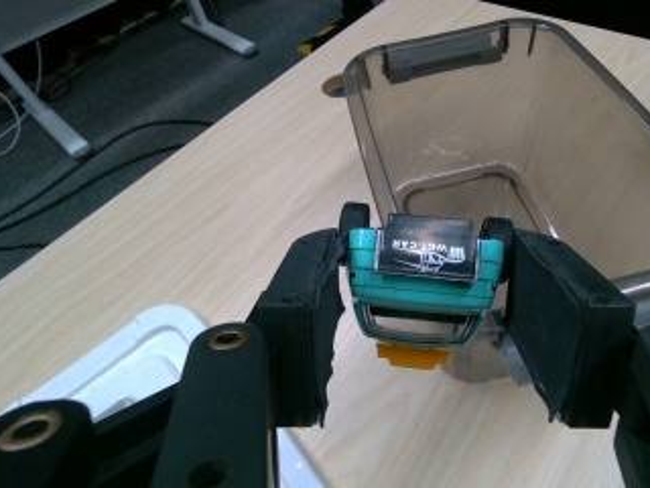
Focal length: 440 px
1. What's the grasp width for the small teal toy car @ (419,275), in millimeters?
To grasp the small teal toy car @ (419,275), the gripper must open about 36 millimeters.
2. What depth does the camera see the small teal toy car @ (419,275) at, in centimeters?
Along the camera's viewing axis, the small teal toy car @ (419,275) is 10 centimeters out.
